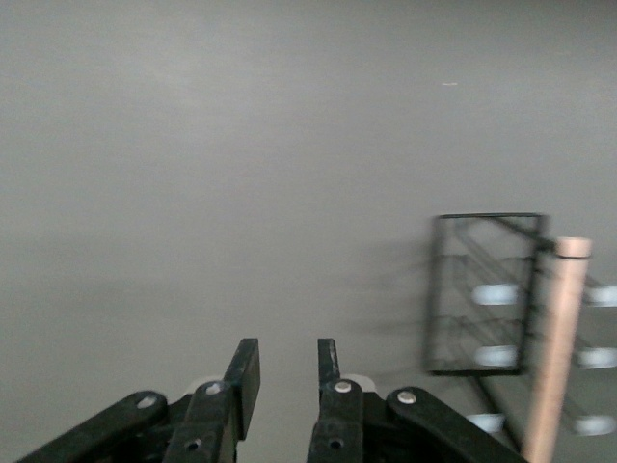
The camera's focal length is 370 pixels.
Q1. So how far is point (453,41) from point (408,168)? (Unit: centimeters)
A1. About 15 centimeters, straight-line.

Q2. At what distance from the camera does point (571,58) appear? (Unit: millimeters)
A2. About 428 millimeters.

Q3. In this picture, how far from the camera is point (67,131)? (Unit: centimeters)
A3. I'd say 48 centimeters.

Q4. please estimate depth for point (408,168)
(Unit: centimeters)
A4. It's roughly 47 centimeters from the lens.

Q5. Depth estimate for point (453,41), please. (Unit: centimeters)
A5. I'd say 43 centimeters.

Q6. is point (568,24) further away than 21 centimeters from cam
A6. Yes.

